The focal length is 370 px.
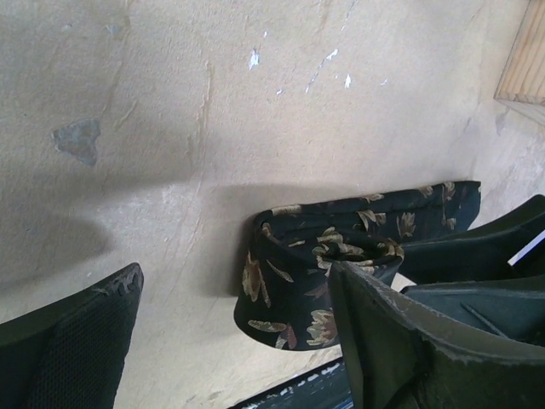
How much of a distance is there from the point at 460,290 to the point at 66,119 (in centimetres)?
21.6

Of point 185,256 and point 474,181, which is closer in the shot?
point 185,256

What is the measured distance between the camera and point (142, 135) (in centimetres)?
14.7

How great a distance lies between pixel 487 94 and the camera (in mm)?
351

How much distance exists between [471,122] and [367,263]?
8.59 inches

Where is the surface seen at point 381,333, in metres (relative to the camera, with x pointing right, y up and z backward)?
(0.031, -0.036, -0.103)

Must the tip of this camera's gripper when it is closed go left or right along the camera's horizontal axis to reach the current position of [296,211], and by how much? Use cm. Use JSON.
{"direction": "right", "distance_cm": 2.7}

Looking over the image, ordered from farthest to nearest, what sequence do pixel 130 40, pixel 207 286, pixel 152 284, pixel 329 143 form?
1. pixel 329 143
2. pixel 207 286
3. pixel 152 284
4. pixel 130 40

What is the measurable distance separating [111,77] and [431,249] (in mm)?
224

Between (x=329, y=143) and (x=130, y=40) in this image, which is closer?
(x=130, y=40)

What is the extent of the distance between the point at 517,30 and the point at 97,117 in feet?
1.247

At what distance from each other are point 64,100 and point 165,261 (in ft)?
0.278

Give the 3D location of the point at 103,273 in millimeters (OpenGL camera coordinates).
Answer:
(-74, -30, -157)

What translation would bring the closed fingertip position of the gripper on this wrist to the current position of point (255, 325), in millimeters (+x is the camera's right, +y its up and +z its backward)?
(3, -35, -38)

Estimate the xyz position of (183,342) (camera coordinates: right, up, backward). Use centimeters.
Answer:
(-5.0, -7.8, -20.4)

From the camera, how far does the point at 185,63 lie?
0.149 metres

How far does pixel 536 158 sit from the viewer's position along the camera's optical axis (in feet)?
1.756

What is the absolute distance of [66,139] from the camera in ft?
0.425

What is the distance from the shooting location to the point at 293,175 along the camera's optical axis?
21.4cm

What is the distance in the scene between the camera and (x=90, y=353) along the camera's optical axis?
0.327ft

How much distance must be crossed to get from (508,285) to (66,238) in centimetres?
23.0

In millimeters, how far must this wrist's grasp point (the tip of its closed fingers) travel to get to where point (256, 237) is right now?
47

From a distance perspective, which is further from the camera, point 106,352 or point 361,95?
point 361,95

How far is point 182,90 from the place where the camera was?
152mm

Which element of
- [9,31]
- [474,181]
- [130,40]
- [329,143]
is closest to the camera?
[9,31]

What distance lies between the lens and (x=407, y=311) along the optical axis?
0.095 m

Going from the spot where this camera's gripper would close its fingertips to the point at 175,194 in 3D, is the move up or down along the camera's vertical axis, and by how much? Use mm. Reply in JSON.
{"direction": "up", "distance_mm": 31}
